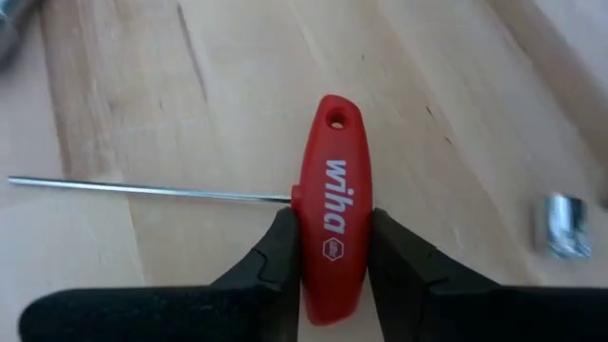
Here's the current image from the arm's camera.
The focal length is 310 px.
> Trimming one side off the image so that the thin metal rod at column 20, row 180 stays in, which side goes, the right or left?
right
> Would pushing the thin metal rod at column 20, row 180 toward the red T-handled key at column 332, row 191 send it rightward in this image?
yes
